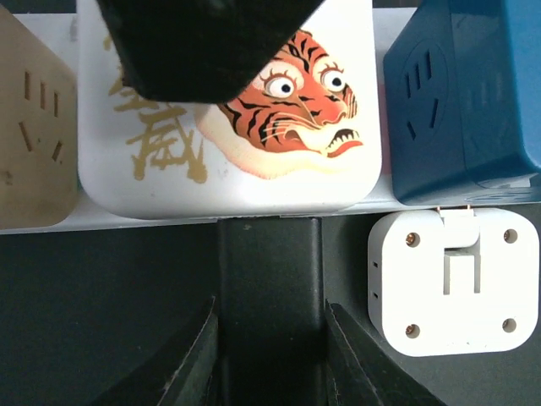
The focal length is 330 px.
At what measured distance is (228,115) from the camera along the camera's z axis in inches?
2.31

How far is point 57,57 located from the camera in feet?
0.347

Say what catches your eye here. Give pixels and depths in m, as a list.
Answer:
- tiger plug [296,118]: 0.060 m
- blue cube [465,101]: 0.078 m
- beige cube [30,127]: 0.087 m

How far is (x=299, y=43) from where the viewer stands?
0.061m

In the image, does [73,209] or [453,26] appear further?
[73,209]

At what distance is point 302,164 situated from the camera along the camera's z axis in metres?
0.060

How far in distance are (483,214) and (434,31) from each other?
0.078m

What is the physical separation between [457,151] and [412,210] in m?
0.049

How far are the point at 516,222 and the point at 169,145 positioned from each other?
139mm

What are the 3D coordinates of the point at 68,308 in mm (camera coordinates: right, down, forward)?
(-84, 43, 136)

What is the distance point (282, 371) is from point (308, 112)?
5.9cm

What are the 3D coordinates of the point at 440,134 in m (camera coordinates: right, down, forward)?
(0.046, -0.019, 0.089)

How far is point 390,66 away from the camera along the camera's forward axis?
0.114 meters

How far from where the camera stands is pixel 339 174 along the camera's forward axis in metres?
0.061

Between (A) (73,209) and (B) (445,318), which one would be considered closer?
(A) (73,209)

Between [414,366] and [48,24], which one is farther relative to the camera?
[414,366]

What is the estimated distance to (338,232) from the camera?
14.6 centimetres

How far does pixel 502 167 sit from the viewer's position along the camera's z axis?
70 mm
